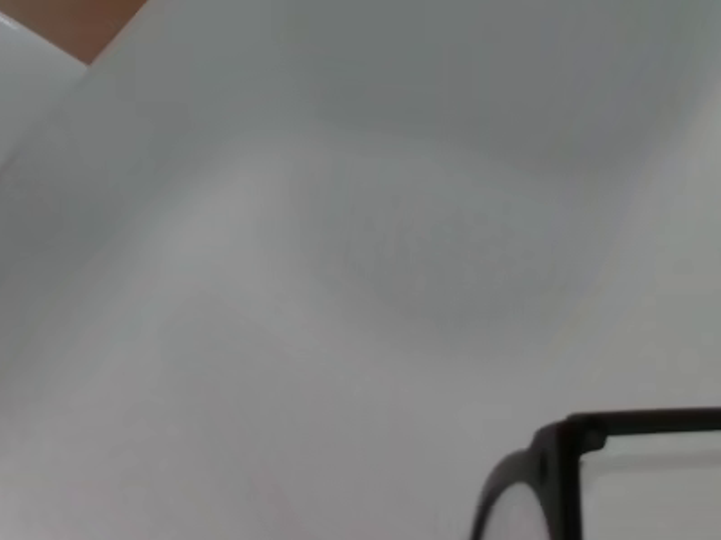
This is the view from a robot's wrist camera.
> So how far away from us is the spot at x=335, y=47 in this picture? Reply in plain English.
Around 22.5 cm.
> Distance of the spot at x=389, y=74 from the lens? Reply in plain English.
About 22.5 cm.
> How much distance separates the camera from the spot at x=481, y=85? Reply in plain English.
22.9 cm or so.
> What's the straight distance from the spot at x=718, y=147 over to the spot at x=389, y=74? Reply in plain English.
approx 7.2 cm
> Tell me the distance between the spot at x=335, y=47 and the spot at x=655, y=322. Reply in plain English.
Roughly 8.6 cm.
